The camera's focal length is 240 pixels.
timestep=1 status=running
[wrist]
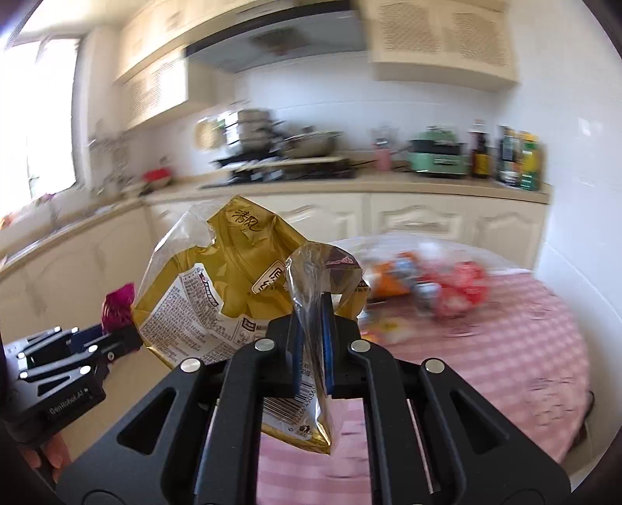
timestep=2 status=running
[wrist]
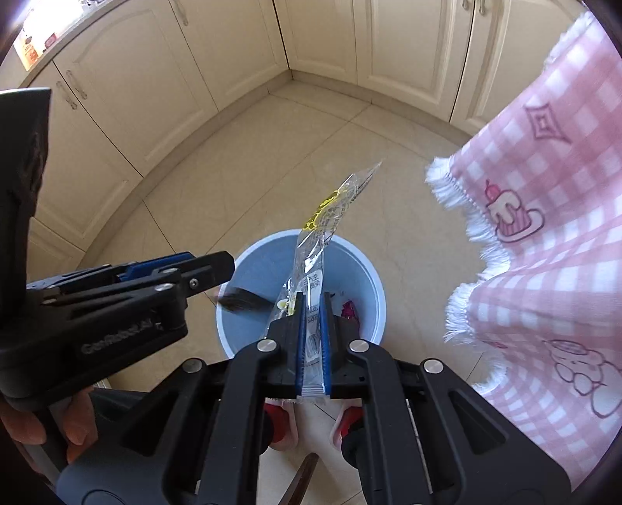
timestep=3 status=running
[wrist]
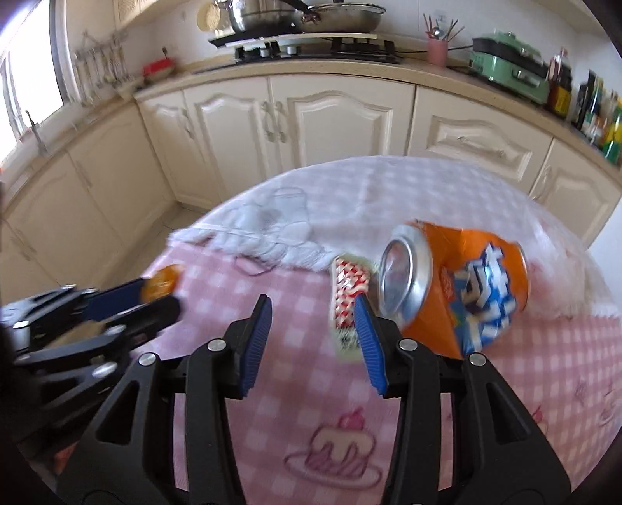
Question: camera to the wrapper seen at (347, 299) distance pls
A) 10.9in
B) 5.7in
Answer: B) 5.7in

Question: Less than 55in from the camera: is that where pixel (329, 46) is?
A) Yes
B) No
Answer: A) Yes

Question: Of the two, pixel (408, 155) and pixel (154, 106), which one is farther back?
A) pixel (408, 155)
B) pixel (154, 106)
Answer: B) pixel (154, 106)

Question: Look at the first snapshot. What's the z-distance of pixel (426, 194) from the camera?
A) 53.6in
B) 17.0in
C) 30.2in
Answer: C) 30.2in

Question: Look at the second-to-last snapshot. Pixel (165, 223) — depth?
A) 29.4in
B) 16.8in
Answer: A) 29.4in

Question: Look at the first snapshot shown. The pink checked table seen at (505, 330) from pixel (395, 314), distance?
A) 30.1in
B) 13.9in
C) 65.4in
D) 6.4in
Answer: D) 6.4in

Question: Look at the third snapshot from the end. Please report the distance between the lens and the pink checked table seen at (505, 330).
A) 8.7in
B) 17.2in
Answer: A) 8.7in

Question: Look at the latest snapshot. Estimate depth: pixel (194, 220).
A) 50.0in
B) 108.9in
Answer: A) 50.0in

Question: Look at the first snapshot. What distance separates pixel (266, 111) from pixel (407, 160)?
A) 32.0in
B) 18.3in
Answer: A) 32.0in

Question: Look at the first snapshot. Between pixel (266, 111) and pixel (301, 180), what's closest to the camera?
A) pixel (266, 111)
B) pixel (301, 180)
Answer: B) pixel (301, 180)

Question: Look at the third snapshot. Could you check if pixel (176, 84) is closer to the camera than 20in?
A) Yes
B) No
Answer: B) No

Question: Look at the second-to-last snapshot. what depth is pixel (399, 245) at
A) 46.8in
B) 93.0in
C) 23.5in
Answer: C) 23.5in

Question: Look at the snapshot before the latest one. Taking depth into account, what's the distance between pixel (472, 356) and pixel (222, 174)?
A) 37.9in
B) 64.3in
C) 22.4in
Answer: A) 37.9in

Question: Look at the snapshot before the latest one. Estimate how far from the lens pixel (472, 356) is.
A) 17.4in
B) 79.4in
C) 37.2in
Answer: A) 17.4in

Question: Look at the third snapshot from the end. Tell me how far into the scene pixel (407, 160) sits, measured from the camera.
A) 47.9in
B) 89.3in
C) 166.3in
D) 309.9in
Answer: A) 47.9in

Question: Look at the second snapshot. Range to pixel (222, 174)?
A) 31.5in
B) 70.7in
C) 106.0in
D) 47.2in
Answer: A) 31.5in

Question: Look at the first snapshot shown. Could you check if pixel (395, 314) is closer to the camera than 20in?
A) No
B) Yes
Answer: B) Yes

